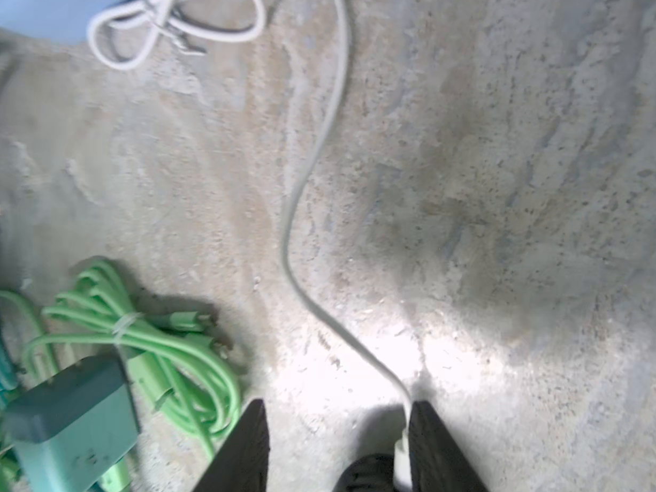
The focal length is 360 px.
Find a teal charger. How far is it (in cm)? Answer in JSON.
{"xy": [69, 422], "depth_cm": 16.3}
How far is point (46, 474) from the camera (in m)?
0.16
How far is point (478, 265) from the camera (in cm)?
12.2
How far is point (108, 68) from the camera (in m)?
0.16
